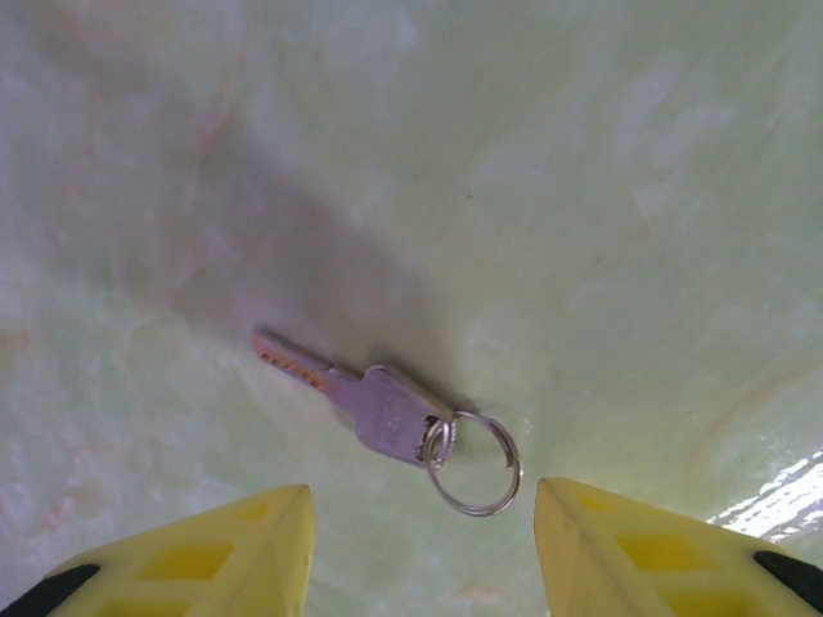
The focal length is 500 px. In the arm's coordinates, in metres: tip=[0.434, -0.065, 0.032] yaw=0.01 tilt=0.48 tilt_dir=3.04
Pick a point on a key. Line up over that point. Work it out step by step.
Key: at (392, 410)
Where the gripper would land: (457, 455)
Offset right in the image ≈ -0.015 m
Offset up in the image ≈ 0.007 m
Image right, in the arm's axes = (cos(yaw), sin(yaw)) = (cos(0.01), sin(0.01)) = (1.000, 0.010)
Image up, in the arm's axes = (-sin(yaw), cos(yaw)) = (-0.010, 1.000)
Move = offset right × image right + offset up × image up = -0.015 × (1.000, 0.010) + 0.007 × (-0.010, 1.000) = (-0.015, 0.007) m
Goal = tip + move = (0.434, -0.065) + (-0.015, 0.007) = (0.419, -0.058) m
Distance to move = √((-0.015)² + 0.007²) = 0.017 m
Lined up before the move (within 0.02 m)? 0.017 < 0.02, so yes
